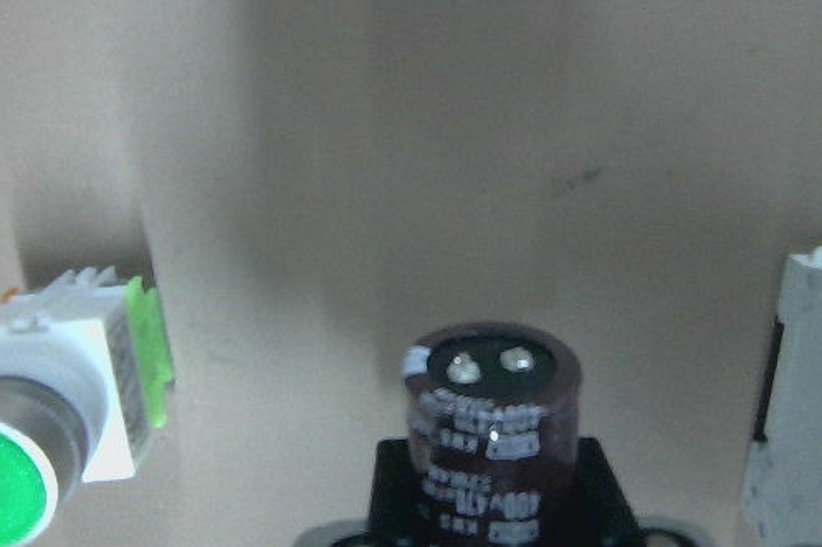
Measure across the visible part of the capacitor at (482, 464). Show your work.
Physical size ≈ 2.8 cm
Edge pixels: (412, 464), (574, 464)
Apparent size = 574 − 412 = 162 px
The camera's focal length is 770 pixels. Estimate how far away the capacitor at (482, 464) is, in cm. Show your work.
Depth = focal length × physical size ÷ apparent size = 770 × 2.8 ÷ 162 = 13.3 cm
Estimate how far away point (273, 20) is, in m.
0.173
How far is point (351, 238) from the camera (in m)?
0.188
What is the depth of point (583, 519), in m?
0.135
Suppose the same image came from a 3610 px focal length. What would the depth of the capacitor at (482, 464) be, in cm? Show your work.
Depth = focal length × physical size ÷ apparent size = 3610 × 2.8 ÷ 162 = 62.4 cm
